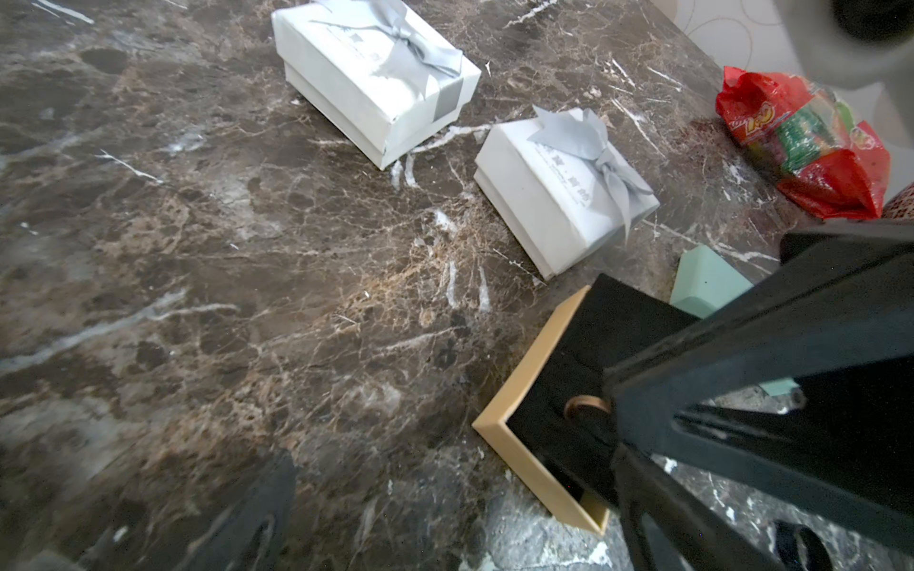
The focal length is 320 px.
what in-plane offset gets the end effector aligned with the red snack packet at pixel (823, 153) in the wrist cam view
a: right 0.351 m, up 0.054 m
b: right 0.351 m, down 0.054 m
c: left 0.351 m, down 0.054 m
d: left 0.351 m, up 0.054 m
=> a
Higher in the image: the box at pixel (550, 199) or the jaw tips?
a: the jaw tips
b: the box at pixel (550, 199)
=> b
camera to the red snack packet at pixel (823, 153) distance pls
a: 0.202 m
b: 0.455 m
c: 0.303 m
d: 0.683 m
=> c
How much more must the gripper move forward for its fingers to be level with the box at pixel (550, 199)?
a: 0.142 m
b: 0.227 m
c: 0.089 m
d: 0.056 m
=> c
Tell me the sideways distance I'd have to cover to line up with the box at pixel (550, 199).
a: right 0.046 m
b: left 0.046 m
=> a
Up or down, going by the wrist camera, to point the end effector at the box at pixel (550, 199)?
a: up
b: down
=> a
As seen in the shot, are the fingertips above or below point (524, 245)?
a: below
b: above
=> a
